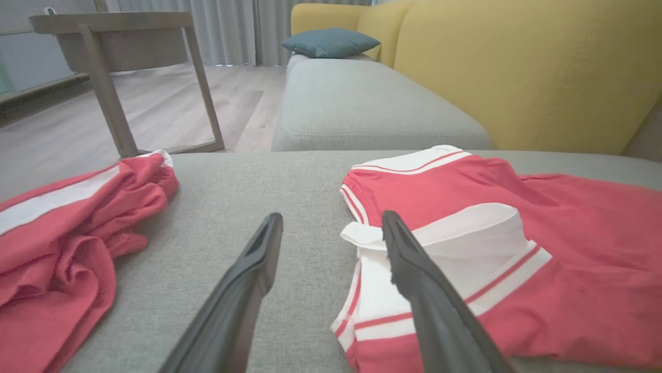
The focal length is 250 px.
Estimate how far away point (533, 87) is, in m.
0.56
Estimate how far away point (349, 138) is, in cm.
58.5
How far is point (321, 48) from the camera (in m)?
1.45
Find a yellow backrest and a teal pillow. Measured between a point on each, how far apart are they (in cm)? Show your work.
Yellow backrest: at (545, 65), depth ≈ 53.0 cm
Teal pillow: at (332, 43), depth ≈ 148.3 cm
Gap across the image ≈ 77.8 cm
Depth gap = 148.3 − 53.0 = 95.3 cm
Distance = √(gap across the image² + depth gap²) = √(77.8² + 95.3²) = 123.0 cm
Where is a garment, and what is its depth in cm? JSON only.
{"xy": [68, 221], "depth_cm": 18.3}
